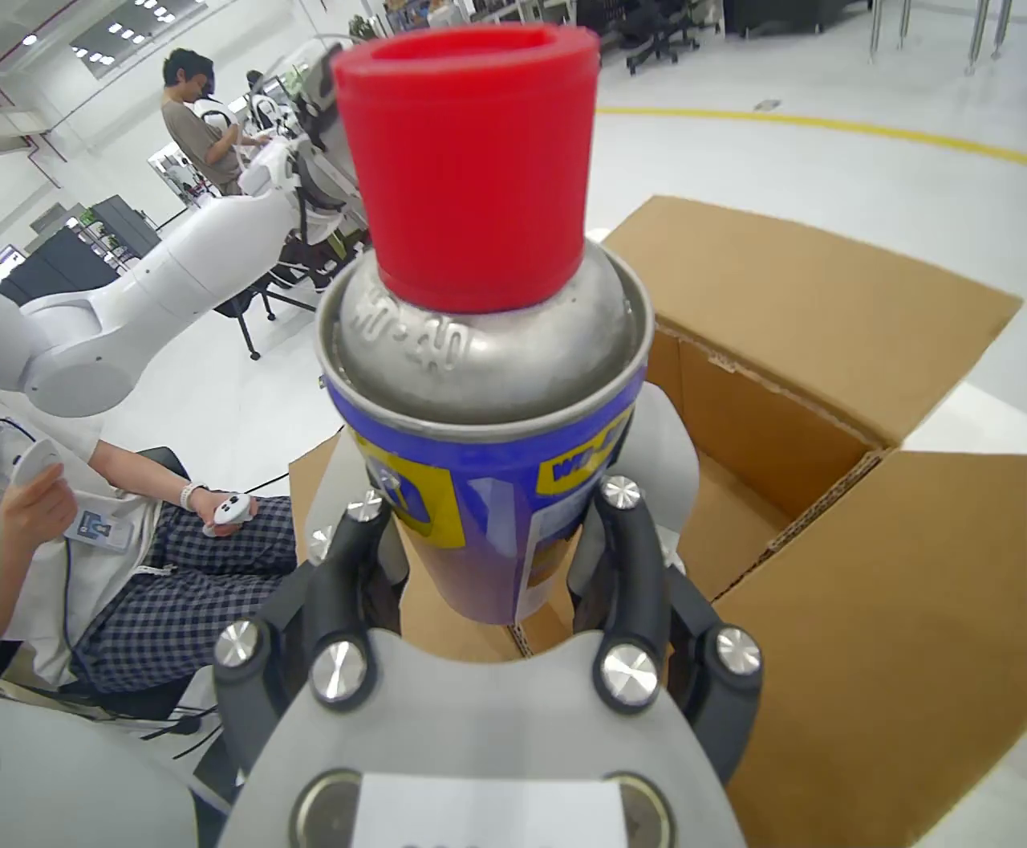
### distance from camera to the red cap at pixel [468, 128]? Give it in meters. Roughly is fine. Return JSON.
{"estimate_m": 0.04}

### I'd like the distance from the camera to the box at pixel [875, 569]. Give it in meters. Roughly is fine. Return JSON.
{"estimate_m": 0.17}

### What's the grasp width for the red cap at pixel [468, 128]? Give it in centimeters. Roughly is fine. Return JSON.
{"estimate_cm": 3}

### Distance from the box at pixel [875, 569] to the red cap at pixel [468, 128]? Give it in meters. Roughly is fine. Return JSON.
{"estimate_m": 0.25}

